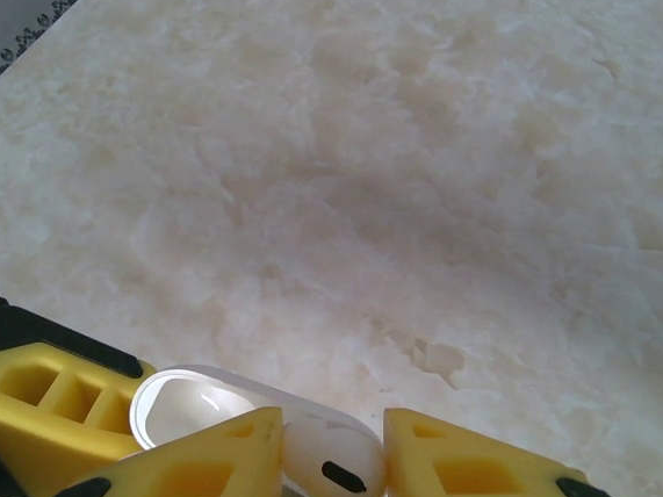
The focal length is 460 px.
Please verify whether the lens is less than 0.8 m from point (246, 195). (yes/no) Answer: Yes.
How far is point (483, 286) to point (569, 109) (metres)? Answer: Roughly 0.183 m.
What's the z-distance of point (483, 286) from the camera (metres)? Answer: Roughly 0.357 m.
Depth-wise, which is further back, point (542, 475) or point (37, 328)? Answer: Point (37, 328).
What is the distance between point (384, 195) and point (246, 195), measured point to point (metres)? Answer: Roughly 0.120 m.
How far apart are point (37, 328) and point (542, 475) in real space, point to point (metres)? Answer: Roughly 0.116 m.
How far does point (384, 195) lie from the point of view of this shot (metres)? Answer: Roughly 0.390 m.
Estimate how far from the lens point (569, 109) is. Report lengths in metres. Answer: Roughly 0.403 m.
